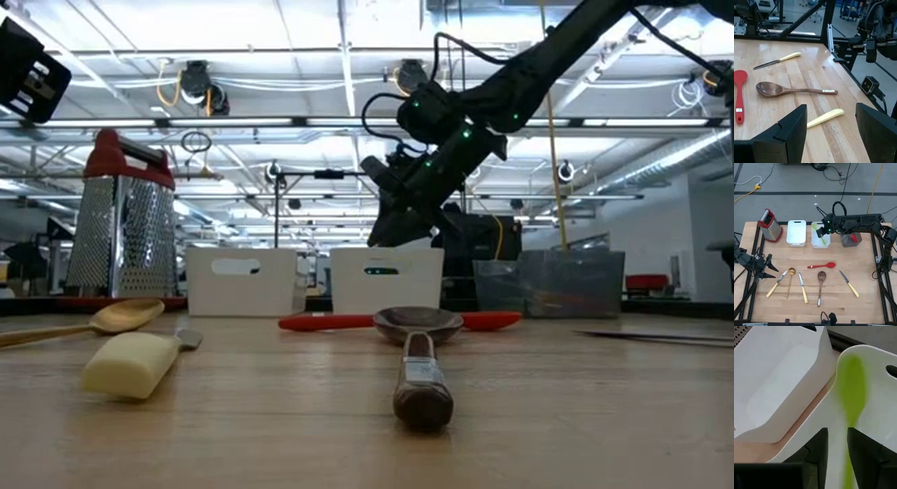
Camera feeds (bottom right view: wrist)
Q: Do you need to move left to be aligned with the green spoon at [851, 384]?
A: No
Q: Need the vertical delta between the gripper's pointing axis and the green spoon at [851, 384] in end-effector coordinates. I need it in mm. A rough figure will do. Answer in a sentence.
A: The gripper's vertical error to the green spoon at [851, 384], expressed in its own frame, is 21 millimetres up.
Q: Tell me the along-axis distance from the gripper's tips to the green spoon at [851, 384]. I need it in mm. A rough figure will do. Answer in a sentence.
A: Looking down the gripper's axis, the fingertips are behind the green spoon at [851, 384] by 75 millimetres.
